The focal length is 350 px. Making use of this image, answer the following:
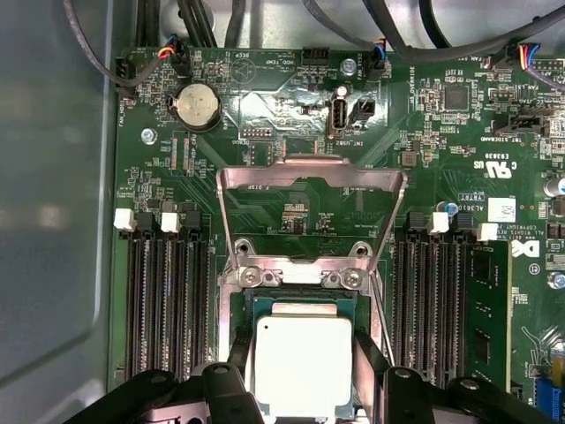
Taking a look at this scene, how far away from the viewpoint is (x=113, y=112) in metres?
0.17

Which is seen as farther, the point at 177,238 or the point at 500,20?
the point at 500,20

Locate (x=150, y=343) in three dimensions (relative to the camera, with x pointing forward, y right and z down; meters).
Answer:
(0.165, -0.062, 0.059)

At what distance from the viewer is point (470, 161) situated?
0.549ft

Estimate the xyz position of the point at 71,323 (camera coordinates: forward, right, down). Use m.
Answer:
(0.141, -0.086, 0.043)

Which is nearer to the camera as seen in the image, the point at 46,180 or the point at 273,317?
the point at 46,180

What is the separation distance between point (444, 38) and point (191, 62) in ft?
0.41

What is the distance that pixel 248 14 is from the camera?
186 millimetres

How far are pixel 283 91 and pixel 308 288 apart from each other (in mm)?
95

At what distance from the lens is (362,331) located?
156 mm

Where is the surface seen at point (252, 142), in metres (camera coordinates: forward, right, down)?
(0.169, -0.013, -0.037)

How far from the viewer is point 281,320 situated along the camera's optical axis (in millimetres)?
150

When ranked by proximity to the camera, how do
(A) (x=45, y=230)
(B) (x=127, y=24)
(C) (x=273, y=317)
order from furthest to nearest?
(B) (x=127, y=24)
(C) (x=273, y=317)
(A) (x=45, y=230)

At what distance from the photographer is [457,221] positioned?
0.489ft

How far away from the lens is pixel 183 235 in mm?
162

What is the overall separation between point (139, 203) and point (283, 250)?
7.3 cm

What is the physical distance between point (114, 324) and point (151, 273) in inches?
1.21

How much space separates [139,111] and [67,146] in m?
0.04

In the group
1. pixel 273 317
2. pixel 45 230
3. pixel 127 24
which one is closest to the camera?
pixel 45 230

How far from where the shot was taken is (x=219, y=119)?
169mm

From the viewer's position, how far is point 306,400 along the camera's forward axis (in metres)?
0.15

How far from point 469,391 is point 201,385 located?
76mm

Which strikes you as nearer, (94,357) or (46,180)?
(46,180)
